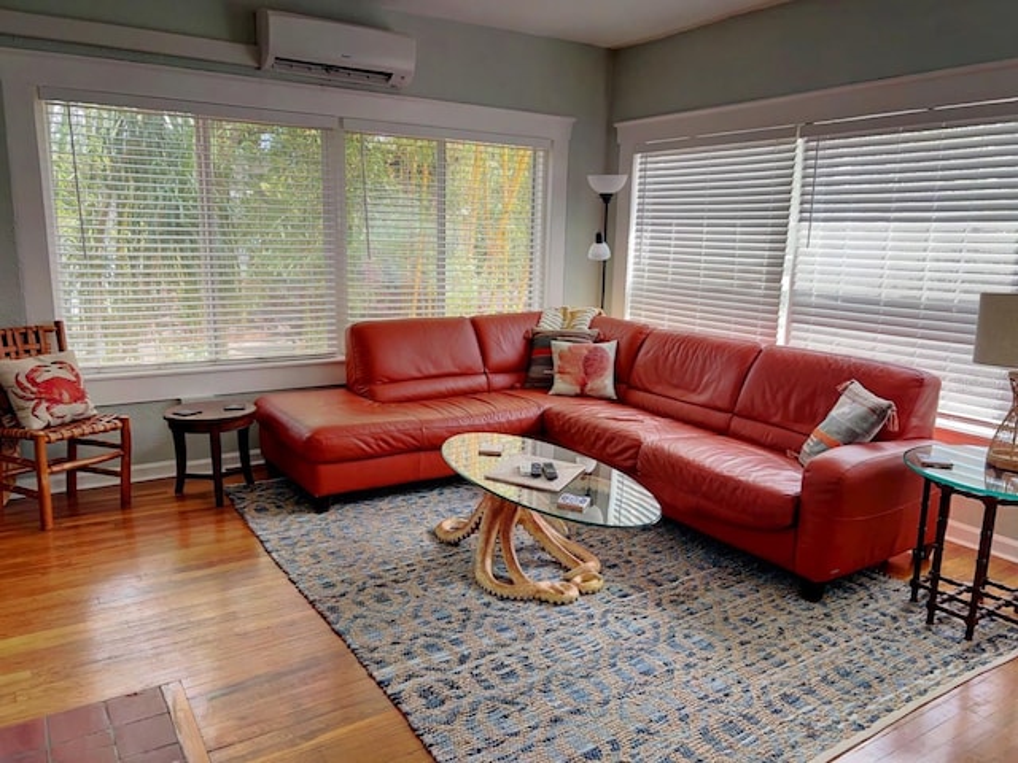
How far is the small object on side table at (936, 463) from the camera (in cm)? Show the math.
Edge pixels: (920, 461), (953, 466)
Actual size ≈ 12.8 cm
Size in pixels = √((953 − 920)² + (466 − 461)²) = 33 px
Focal length ≈ 750 px
Depth = focal length × actual size ÷ size in pixels = 750 × 12.8 ÷ 33 = 290.9 cm
